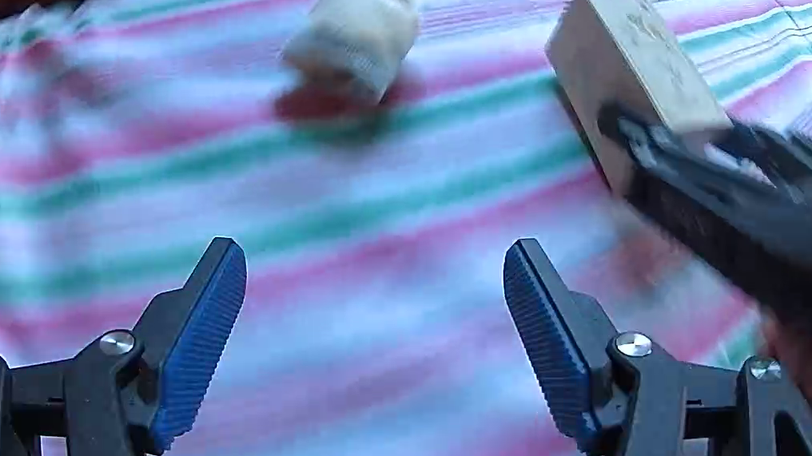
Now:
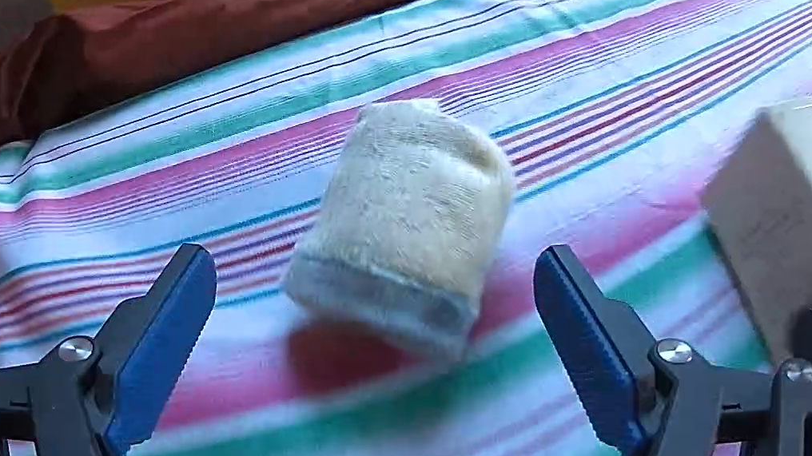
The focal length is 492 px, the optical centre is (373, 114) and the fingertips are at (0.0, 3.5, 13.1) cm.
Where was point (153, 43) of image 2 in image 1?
out of view
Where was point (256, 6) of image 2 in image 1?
out of view
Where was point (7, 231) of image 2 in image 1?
[66, 49]
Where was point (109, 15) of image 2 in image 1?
out of view
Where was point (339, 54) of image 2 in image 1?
out of view
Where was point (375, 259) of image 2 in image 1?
[339, 33]
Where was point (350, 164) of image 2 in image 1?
out of view
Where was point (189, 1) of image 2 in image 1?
out of view
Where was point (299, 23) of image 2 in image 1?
out of view
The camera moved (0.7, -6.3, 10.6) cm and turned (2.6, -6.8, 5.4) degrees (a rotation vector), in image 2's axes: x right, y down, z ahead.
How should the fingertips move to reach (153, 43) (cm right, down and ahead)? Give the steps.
Match in image 1: out of view, so can't triangulate
Depth by eye: about 23.6 cm
Right of the camera: about -11.4 cm
Down from the camera: about -3.7 cm
From the fingertips = (right, down, depth) - fingertips = (-11.4, -3.7, 23.6) - (0.0, 3.5, 13.1) = (-11.4, -7.2, 10.5) cm
Between the fingers? no
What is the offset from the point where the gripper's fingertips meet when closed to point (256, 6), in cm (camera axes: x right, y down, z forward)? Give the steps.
Match in image 1: out of view, so can't triangulate
Depth by eye: about 25.7 cm
Right of the camera: about -6.3 cm
Down from the camera: about -5.8 cm
From the fingertips = (right, down, depth) - fingertips = (-6.3, -5.8, 25.7) - (0.0, 3.5, 13.1) = (-6.3, -9.3, 12.6) cm
Between the fingers? no
